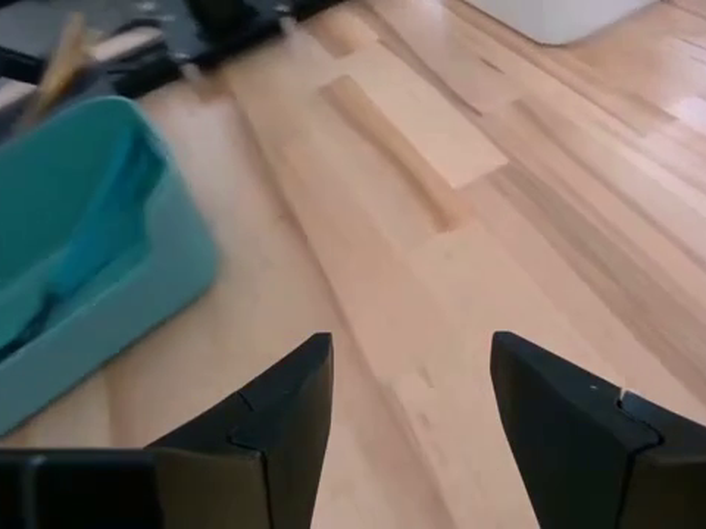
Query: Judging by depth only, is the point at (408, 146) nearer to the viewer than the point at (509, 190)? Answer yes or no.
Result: No
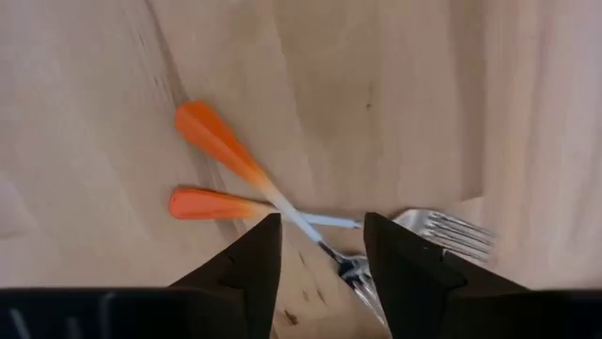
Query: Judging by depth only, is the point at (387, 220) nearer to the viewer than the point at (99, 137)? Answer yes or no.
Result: Yes
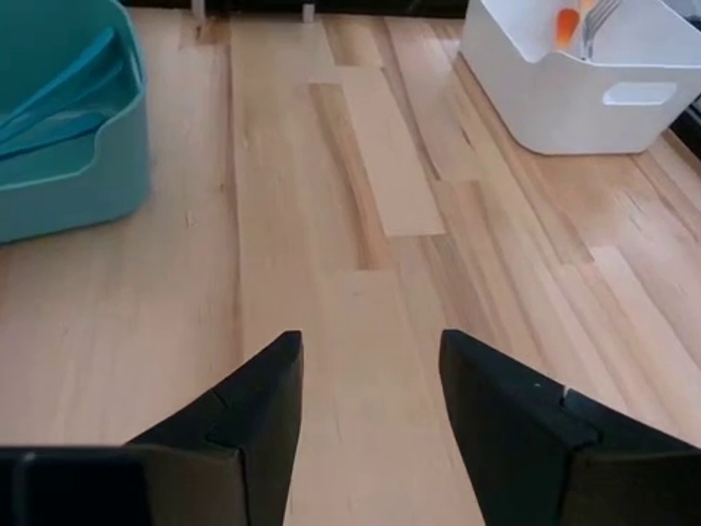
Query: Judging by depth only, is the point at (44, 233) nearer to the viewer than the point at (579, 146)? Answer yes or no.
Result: Yes
